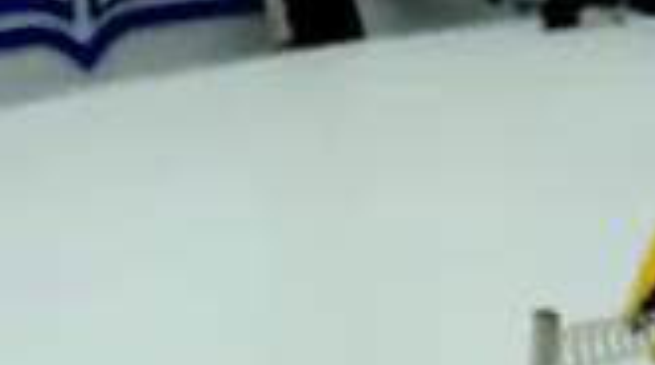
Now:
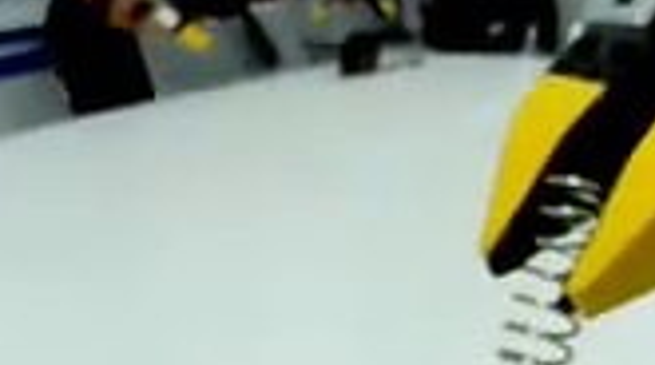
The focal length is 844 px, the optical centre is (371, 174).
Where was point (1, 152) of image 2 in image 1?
[204, 82]
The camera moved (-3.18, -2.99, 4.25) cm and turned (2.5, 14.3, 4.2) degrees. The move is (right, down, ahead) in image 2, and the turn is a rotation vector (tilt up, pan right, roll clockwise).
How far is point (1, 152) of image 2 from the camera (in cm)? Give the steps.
In image 1: (204, 82)
Lens distortion: too large to triangulate
Depth by eye ≈ 106.4 cm
